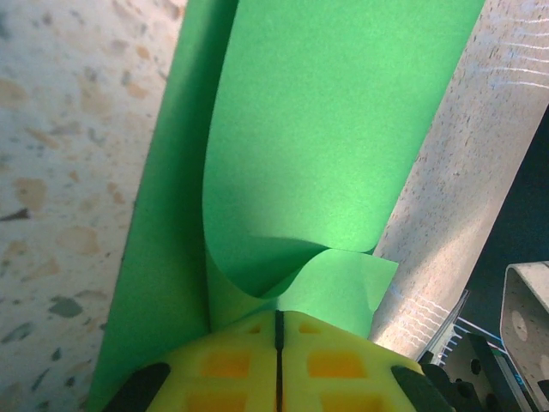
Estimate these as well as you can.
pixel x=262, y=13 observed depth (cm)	5
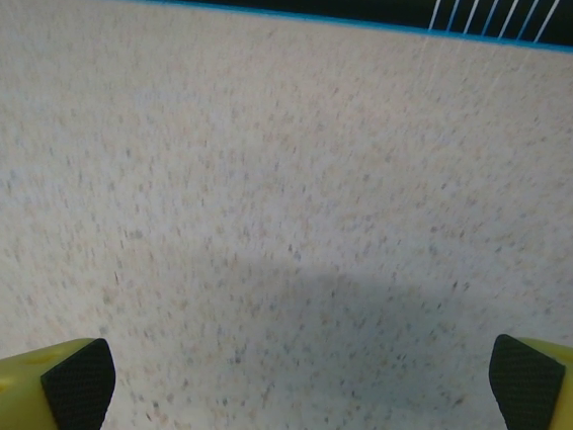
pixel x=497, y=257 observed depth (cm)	24
